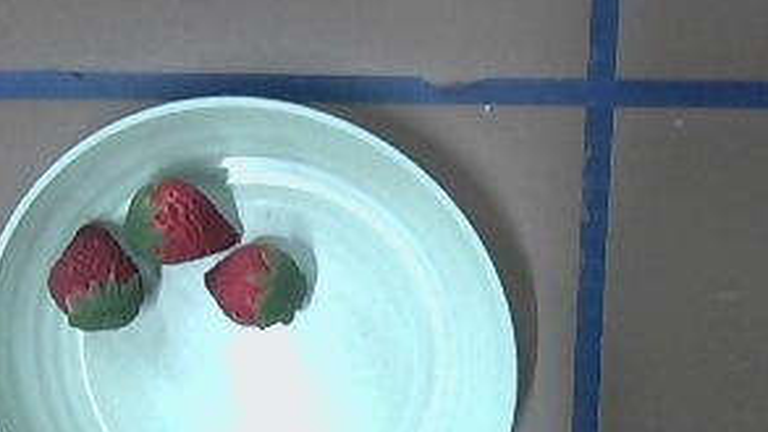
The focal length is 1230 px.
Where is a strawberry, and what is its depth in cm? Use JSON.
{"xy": [93, 278], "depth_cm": 42.8}
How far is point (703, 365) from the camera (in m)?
0.46
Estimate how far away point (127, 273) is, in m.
0.43
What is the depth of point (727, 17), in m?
0.42
